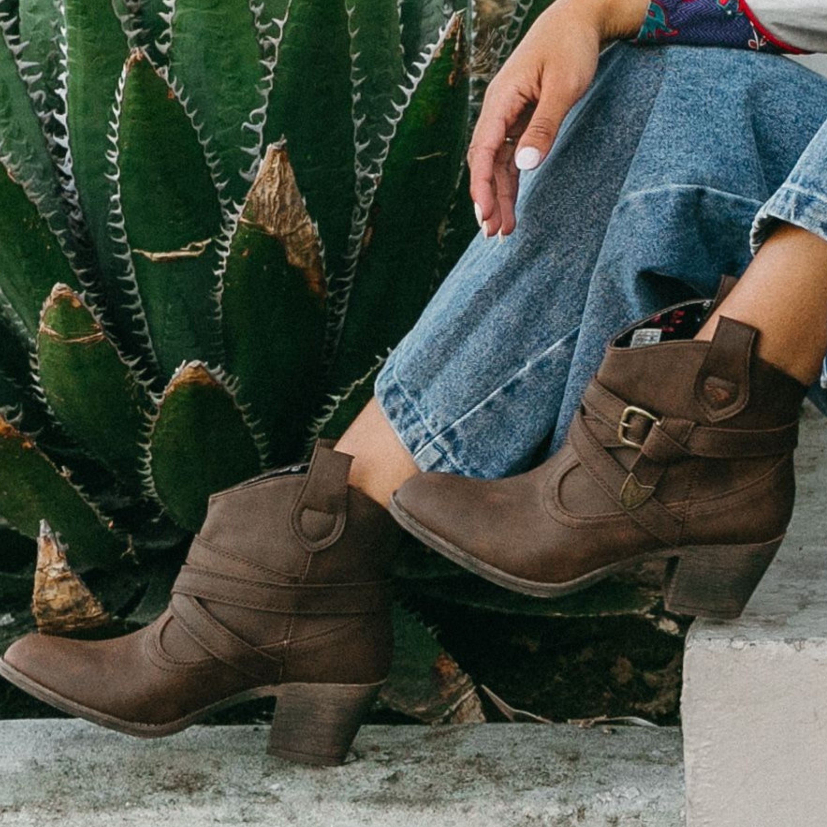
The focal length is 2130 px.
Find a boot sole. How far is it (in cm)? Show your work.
Position in the image: (683, 576)
Edges: (399, 523), (756, 582)
Span in the image = √((756 - 399)² + (582 - 523)²) = 362 px
Physical span ≈ 23.9 cm
Depth = focal length × physical span / span in the image = 2130 × 23.9 / 362 = 140.6 cm
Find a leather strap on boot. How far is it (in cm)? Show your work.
Position in the image: (265, 602)
Edges: (176, 619), (391, 600)
Span in the image = √((391 - 176)² + (619 - 600)²) = 216 px
Physical span ≈ 15.1 cm
Depth = focal length × physical span / span in the image = 2130 × 15.1 / 216 = 148.9 cm
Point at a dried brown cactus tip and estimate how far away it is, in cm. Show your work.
Position in the image: (61, 590)
Edges: (40, 521), (76, 630)
Span in the image = √((76 - 40)² + (630 - 521)²) = 115 px
Physical span ≈ 8.7 cm
Depth = focal length × physical span / span in the image = 2130 × 8.7 / 115 = 161.1 cm
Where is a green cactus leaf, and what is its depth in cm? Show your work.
Position in the image: (408, 213)
Edges: (345, 385), (460, 18)
Span in the image = √((460 - 345)² + (385 - 18)²) = 385 px
Physical span ≈ 30.8 cm
Depth = focal length × physical span / span in the image = 2130 × 30.8 / 385 = 170.4 cm
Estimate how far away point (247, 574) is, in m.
1.481
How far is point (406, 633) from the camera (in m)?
1.681
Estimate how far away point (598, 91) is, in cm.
147.9
